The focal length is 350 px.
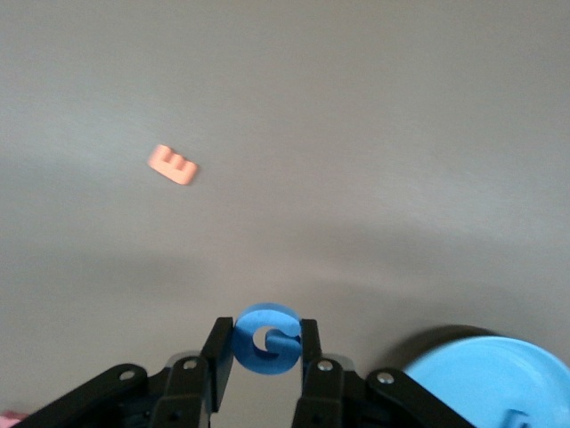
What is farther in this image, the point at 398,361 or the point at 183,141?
the point at 398,361

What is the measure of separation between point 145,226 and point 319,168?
0.150 metres

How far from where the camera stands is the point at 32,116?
26.9 cm

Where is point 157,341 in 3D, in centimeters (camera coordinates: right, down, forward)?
(-11.0, 10.4, 28.9)

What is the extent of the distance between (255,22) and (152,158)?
0.136 metres

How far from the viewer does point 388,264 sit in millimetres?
296

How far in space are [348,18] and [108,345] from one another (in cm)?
33.5

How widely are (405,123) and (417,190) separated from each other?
2.24 inches

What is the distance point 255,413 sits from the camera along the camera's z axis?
29.9 centimetres

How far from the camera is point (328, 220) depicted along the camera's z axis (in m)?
0.290

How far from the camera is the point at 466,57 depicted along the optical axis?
11.28 inches

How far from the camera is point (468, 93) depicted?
28.9 cm

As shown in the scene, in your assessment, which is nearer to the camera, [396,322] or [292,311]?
[292,311]

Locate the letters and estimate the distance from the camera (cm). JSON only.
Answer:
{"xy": [266, 339], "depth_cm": 14.8}

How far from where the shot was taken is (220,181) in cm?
28.2

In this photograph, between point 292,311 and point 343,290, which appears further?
point 343,290

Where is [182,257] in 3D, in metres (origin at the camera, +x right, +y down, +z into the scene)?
(-0.087, 0.032, 0.285)

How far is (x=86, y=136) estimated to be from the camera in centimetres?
27.3
